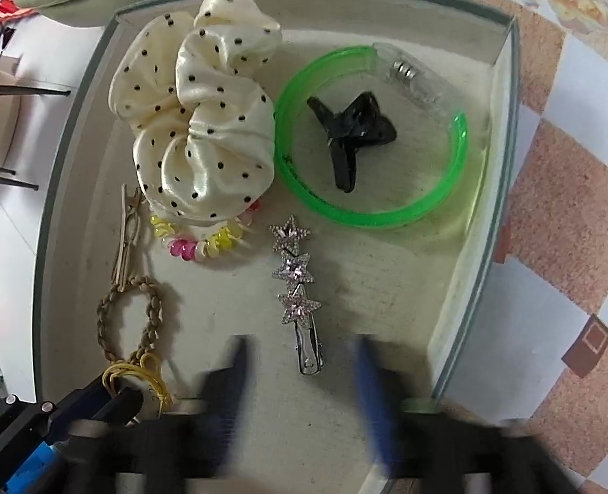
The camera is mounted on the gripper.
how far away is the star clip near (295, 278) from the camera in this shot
13.1 centimeters.
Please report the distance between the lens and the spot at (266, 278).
14.0 centimeters.
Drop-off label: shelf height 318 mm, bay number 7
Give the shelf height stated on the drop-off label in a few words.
318 mm
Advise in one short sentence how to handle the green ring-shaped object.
Grip the green ring gently by its rim so the tube isn't crushed.
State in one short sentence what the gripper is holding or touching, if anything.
The gripper isn't holding anything; its jaws are open and empty.
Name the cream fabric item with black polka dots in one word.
Scrunchie
